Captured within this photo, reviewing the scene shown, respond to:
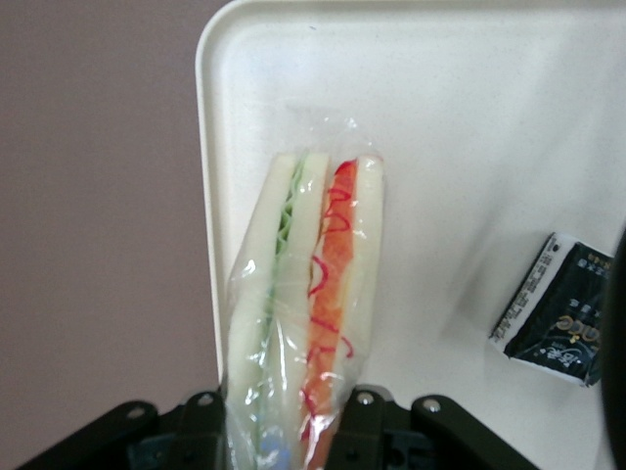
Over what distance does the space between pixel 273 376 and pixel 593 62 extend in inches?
8.48

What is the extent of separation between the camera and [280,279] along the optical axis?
0.136 meters

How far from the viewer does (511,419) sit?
0.243 metres

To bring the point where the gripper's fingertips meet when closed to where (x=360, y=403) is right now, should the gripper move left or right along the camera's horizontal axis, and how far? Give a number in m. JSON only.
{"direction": "right", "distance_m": 0.022}

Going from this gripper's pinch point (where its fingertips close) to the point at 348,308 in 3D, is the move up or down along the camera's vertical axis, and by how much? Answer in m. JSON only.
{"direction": "up", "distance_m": 0.028}

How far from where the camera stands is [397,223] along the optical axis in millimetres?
214

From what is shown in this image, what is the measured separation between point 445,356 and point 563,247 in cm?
9.3

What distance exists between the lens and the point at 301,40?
19.3 cm

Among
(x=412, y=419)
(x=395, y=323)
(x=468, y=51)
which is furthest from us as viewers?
(x=395, y=323)

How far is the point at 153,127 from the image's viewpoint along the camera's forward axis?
21.0cm

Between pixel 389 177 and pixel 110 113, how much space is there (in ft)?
0.524

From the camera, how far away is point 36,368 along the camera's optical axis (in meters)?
0.251

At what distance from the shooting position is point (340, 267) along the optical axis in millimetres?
139

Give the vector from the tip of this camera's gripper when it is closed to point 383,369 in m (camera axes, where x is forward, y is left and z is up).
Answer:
(0.083, -0.052, -0.031)

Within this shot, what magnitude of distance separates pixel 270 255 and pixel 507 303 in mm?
158

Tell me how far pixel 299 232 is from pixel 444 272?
11.2cm

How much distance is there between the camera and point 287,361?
120 millimetres

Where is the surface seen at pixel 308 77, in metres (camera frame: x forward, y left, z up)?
(0.197, 0.005, 0.083)

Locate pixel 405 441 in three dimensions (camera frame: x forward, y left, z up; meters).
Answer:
(0.097, -0.023, -0.053)

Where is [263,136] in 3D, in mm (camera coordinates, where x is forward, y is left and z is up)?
(206, 29, 54)

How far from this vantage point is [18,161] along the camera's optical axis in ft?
0.713

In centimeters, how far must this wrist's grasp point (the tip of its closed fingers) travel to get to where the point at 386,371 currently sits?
10.4

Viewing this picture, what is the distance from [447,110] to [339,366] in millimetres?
146

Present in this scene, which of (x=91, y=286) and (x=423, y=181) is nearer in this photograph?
(x=423, y=181)

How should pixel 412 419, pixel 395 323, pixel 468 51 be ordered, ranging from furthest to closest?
1. pixel 395 323
2. pixel 468 51
3. pixel 412 419

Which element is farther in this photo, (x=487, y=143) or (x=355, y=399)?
(x=487, y=143)

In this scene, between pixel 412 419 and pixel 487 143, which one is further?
pixel 487 143
